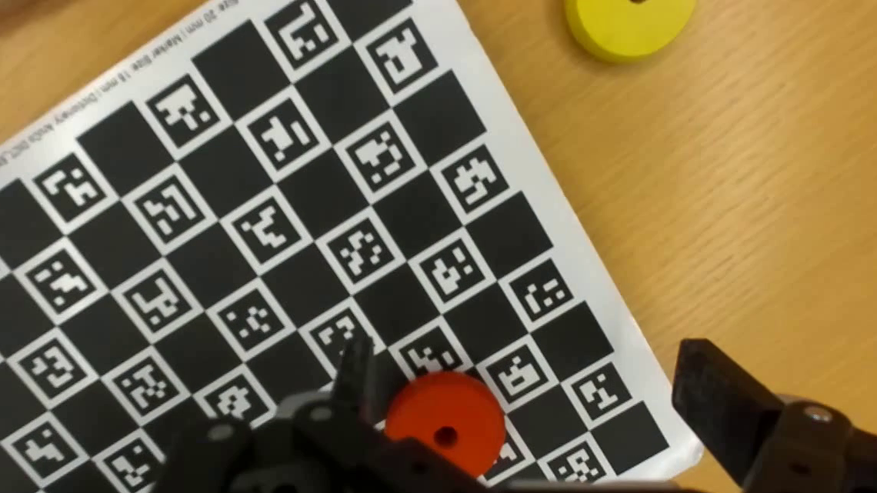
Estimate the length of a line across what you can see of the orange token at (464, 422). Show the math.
Actual span ~ 3.5 cm
Opposite edges: (399, 393), (504, 441)
Span in pixels = sqrt((504 - 399)**2 + (441 - 393)**2) = 115 px
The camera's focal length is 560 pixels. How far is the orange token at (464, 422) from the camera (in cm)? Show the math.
Depth = focal length * actual span / span in pixels = 560 * 3.5 / 115 = 17.0 cm
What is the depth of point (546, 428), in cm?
18.5
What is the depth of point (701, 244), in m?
0.189
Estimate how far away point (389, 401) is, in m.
0.180
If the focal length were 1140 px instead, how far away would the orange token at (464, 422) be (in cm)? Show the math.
Depth = focal length * actual span / span in pixels = 1140 * 3.5 / 115 = 34.7 cm
